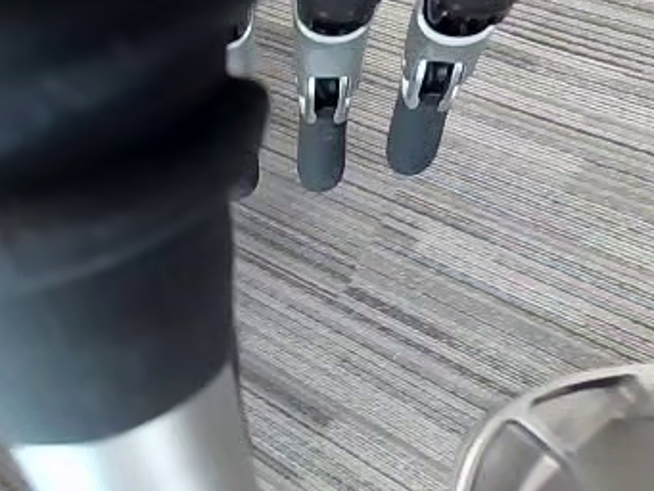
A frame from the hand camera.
### If you measured from the camera, would the spot at <595, 480> or the spot at <605, 87> be closer?
the spot at <595, 480>

### Check whether the distance from the camera to the spot at <244, 137> exceeds 3 cm. True or false?
true

### Give the 3D distance separating the spot at <244, 137> and the spot at <58, 488>. Give it in centimetres. No need to be exact.
4 cm

### Find the depth of the spot at <457, 139>. Give it in centimetres. No need to be exact.
63 cm

### What's nearer the camera in this picture, the spot at <58, 488> or the spot at <257, 225>?
the spot at <58, 488>

### Need depth of the spot at <367, 357> from the camera. Give it in centimetres. No need to be exact.
61 cm

### How far is the spot at <457, 139> from the spot at <257, 225>? Give it in centimetres. No need to be exact.
23 cm

### Tell me how far it is between the spot at <605, 87> and the spot at <367, 357>. Give it in centimetres. No need to be exact.
34 cm

